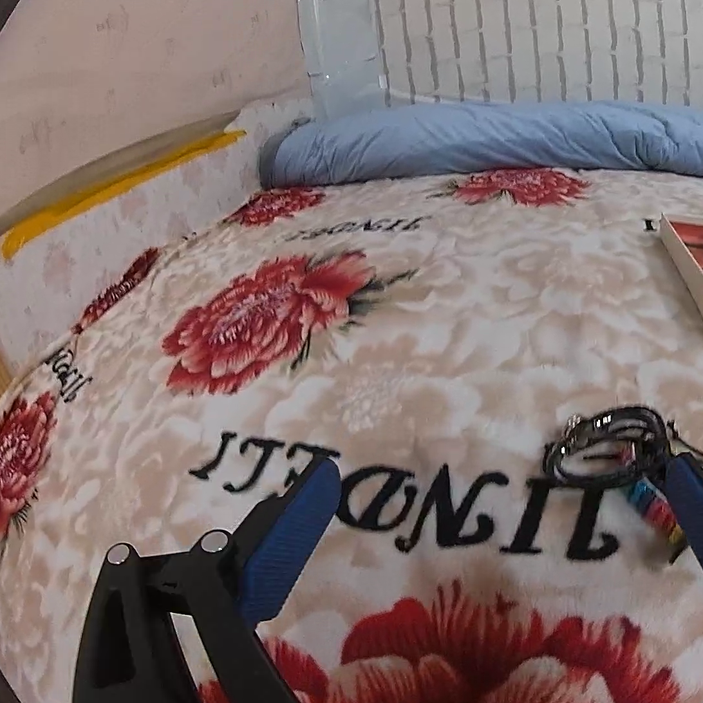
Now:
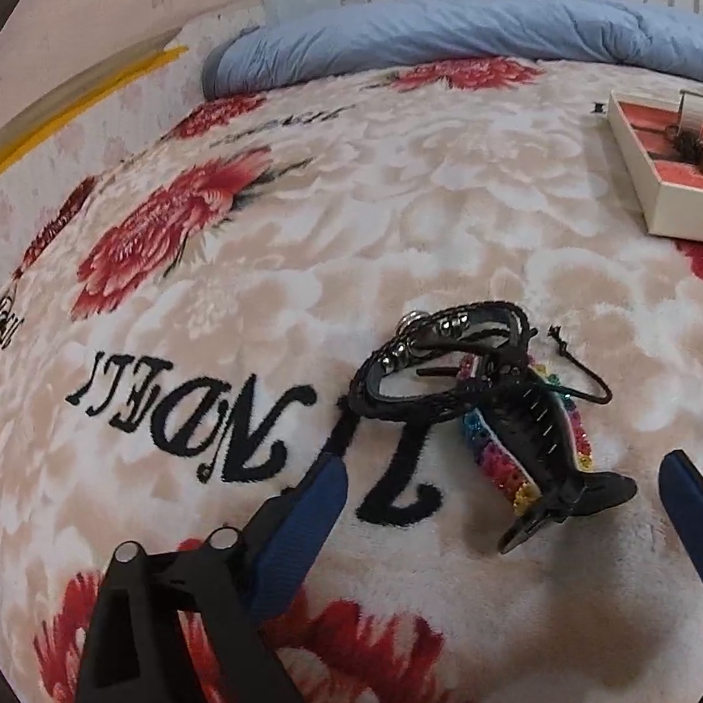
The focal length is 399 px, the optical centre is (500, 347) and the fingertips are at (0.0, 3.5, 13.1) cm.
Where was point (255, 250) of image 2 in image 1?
[398, 356]
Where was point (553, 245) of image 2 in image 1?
[650, 359]
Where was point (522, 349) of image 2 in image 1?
[666, 438]
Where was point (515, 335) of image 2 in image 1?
[658, 429]
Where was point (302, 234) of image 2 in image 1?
[440, 346]
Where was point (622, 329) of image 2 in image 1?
out of view
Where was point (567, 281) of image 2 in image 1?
[668, 387]
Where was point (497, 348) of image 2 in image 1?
[643, 438]
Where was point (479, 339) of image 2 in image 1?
[622, 432]
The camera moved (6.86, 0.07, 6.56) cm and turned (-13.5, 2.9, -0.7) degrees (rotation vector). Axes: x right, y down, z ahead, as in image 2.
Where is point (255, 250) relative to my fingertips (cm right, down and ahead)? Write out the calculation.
In image 1: (398, 356)
Lens distortion: too large to triangulate
Depth by eye ≈ 22.2 cm
Right of the camera ≈ -16.2 cm
Down from the camera ≈ -6.5 cm
From the fingertips = (right, down, depth) − fingertips = (-16.2, -6.5, 22.2) − (0.0, 3.5, 13.1) = (-16.2, -10.0, 9.1) cm
Would the fingertips close on that exact spot? no
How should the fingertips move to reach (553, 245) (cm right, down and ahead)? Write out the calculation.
In image 1: (650, 359)
Lens distortion: too large to triangulate
Depth by eye ≈ 21.4 cm
Right of the camera = (x − centre x) × depth ÷ focal length = (553 − 500) × 21.4 ÷ 399 = 2.8 cm
Down from the camera = (y − centre y) × depth ÷ focal length = (245 − 347) × 21.4 ÷ 399 = -5.5 cm
From the fingertips = (right, down, depth) − fingertips = (2.8, -5.5, 21.4) − (0.0, 3.5, 13.1) = (2.8, -9.0, 8.3) cm
Would the fingertips close on that exact spot? no
